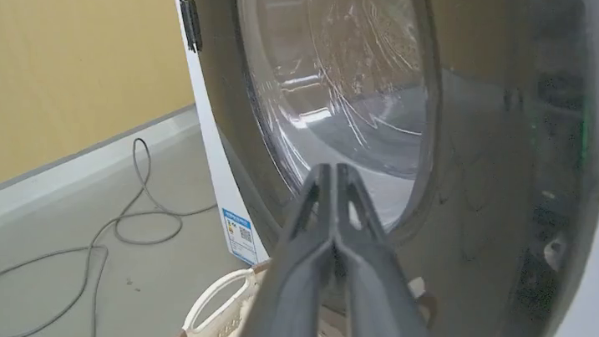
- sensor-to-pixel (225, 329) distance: 53.6 cm
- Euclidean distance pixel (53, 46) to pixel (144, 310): 65.0 cm
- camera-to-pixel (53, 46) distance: 95.7 cm
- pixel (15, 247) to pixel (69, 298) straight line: 23.7 cm
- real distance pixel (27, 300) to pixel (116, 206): 27.6 cm
